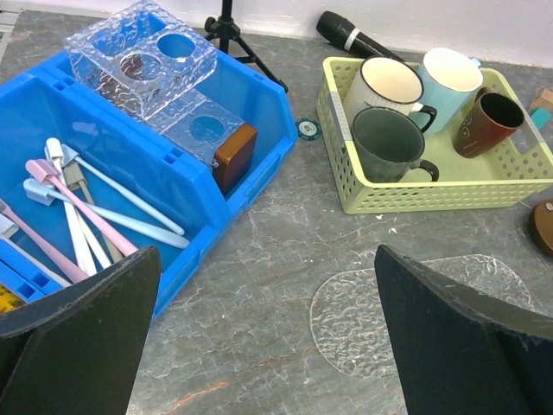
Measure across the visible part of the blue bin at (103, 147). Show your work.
Real size ≈ 24.5 cm
Edge pixels: (18, 77), (216, 240)
Size in the image = sqrt((216 - 18)^2 + (240 - 77)^2) = 256 px
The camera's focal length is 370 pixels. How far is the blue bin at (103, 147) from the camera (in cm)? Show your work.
Distance = focal length * real size / size in the image = 370 * 24.5 / 256 = 35.4 cm
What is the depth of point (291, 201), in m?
0.48
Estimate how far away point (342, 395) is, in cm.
37.5
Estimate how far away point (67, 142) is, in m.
0.43
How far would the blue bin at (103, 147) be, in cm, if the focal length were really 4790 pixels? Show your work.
Distance = focal length * real size / size in the image = 4790 * 24.5 / 256 = 458.4 cm
